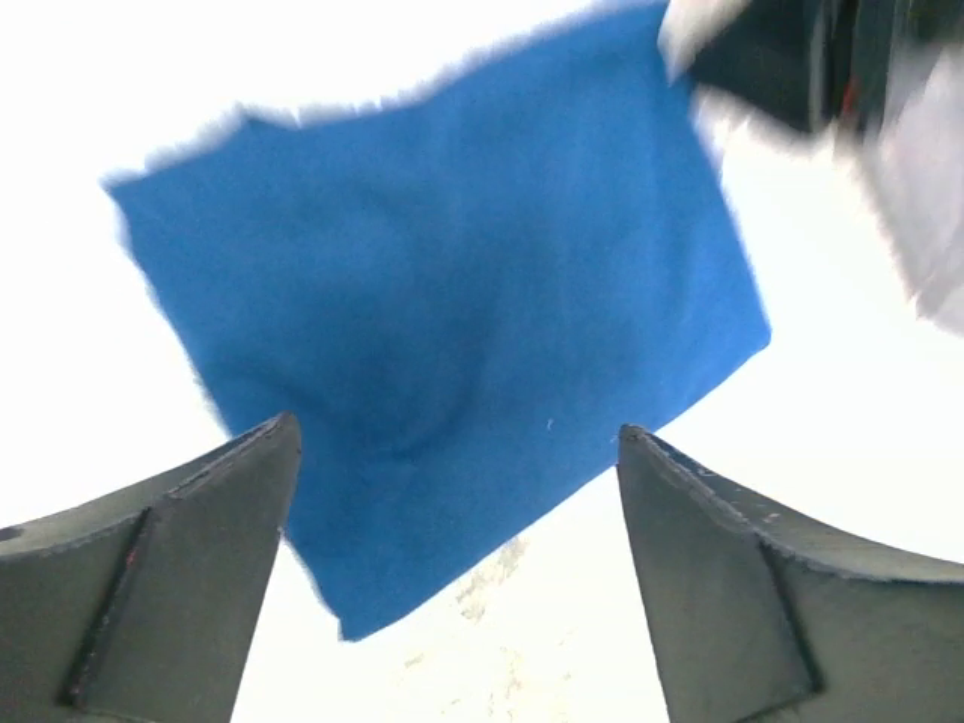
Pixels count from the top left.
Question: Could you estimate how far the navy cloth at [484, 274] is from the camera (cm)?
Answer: 25cm

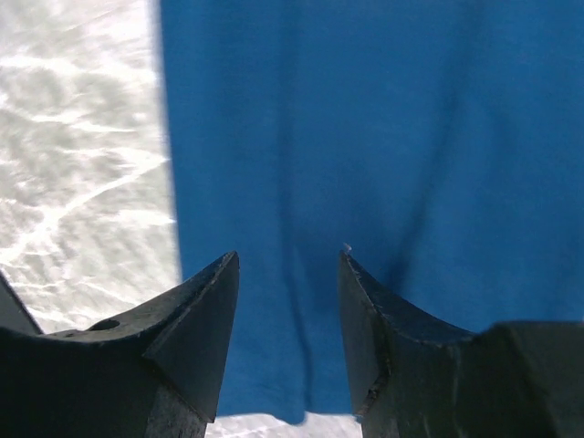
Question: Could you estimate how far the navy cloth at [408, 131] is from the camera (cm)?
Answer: 18cm

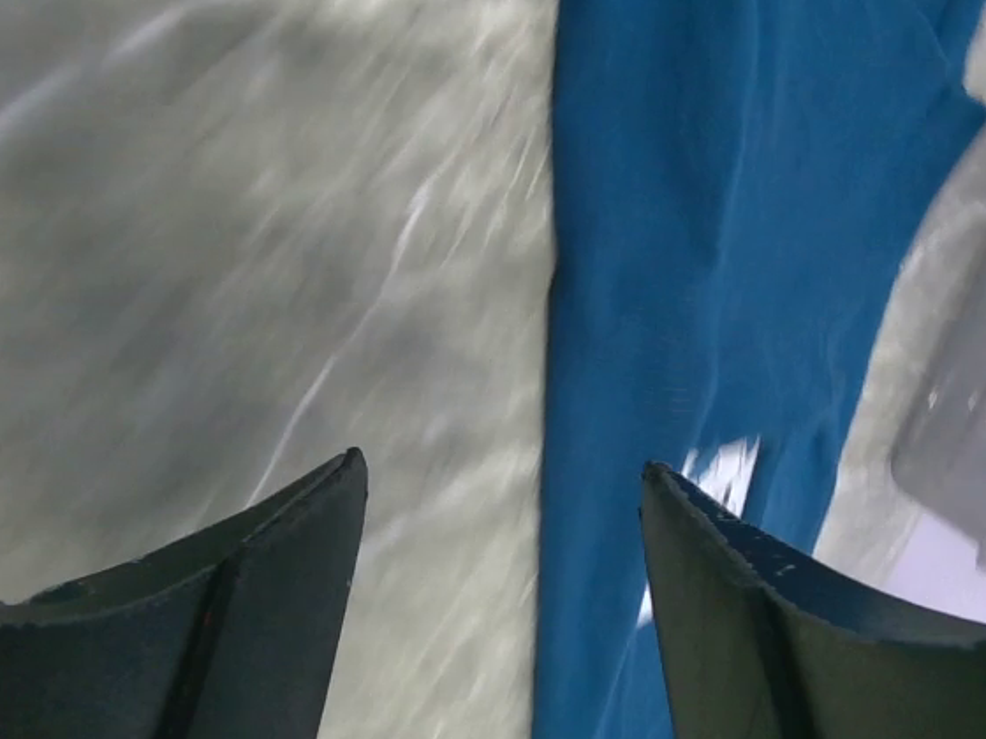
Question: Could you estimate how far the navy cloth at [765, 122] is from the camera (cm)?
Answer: 22cm

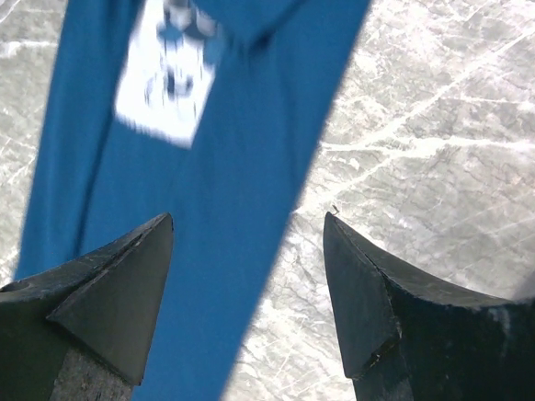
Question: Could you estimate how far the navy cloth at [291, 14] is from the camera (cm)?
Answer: 27cm

